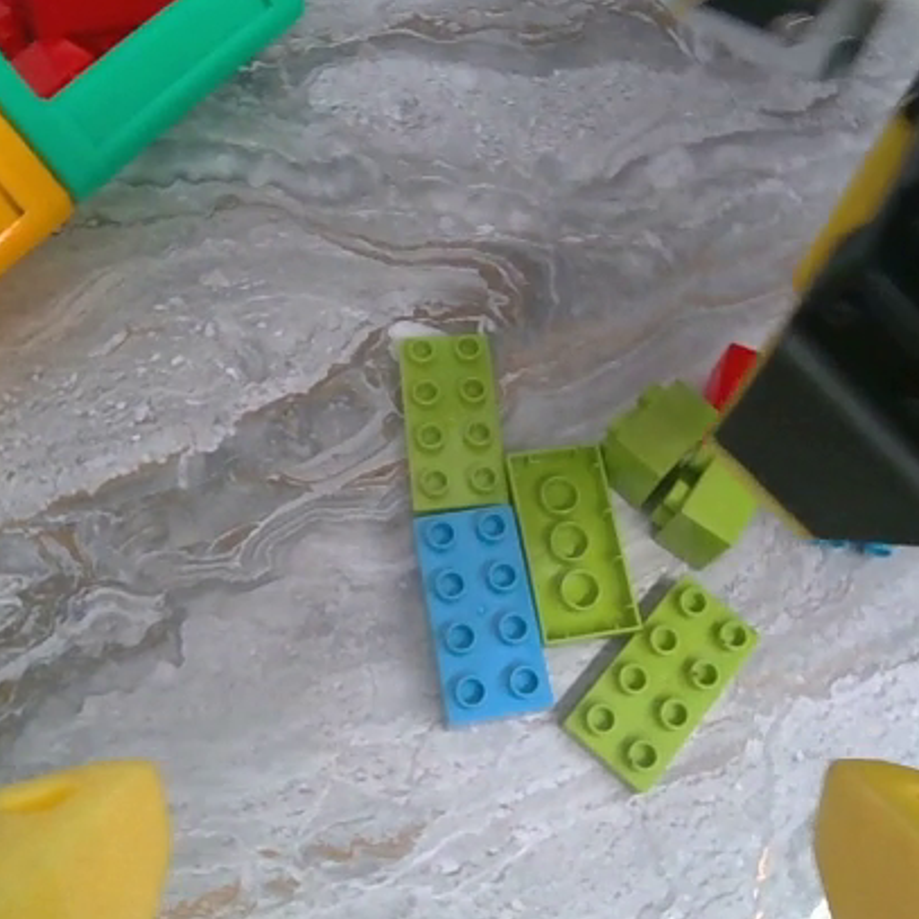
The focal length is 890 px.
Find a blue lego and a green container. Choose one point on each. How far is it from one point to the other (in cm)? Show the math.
Blue lego: at (470, 549), depth ≈ 27.4 cm
Green container: at (138, 91), depth ≈ 29.8 cm
Difference in the image plane ≈ 19.0 cm
Depth difference = 29.8 - 27.4 = 2.4 cm
Distance = √(difference in the image plane² + depth difference²) = √(19.0² + 2.4²) = 19.2 cm
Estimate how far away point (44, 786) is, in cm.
8.3
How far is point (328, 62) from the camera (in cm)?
36.3
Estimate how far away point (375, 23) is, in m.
0.374
